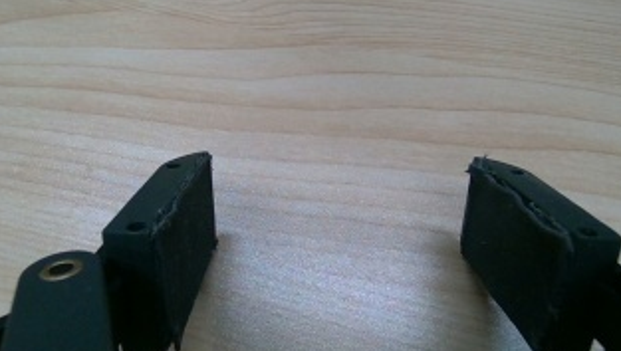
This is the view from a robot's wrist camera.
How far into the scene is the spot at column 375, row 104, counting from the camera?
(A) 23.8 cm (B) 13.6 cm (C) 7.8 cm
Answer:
(B)
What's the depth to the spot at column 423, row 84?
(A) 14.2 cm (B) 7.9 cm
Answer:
(A)
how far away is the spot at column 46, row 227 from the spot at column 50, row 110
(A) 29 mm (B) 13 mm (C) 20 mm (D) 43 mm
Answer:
(D)
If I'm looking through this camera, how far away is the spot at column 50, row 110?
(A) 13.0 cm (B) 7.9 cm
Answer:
(A)
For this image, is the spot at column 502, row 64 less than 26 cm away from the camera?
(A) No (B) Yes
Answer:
(B)
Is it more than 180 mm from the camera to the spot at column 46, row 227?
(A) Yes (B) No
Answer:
(B)
